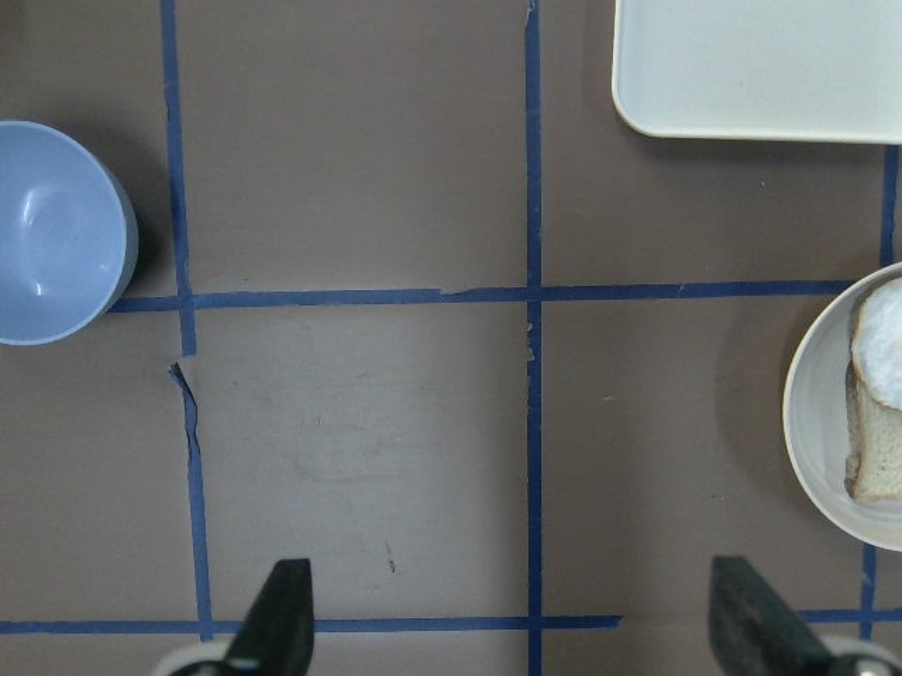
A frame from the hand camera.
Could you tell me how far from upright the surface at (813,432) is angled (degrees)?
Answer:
72°
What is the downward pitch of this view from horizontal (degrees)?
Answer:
84°
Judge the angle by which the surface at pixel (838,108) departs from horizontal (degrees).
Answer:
1°
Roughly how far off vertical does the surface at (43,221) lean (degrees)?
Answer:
86°
